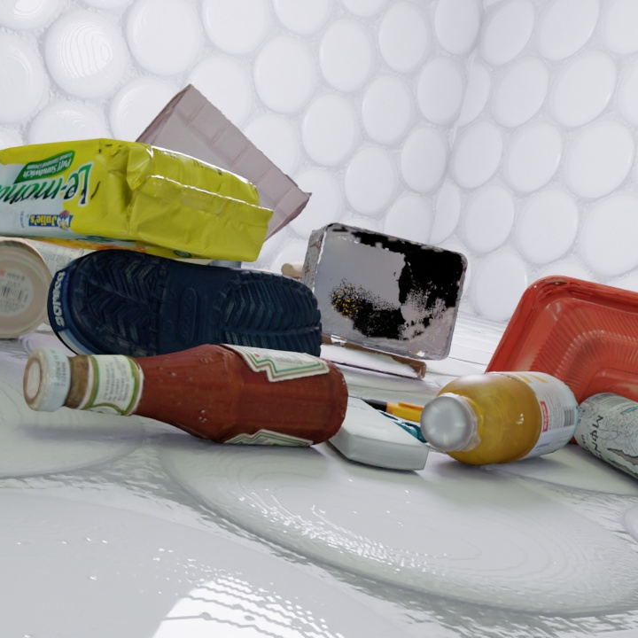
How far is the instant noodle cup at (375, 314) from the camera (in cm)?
115.6
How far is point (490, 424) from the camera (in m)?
0.571
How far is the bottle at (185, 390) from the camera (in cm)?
48.8
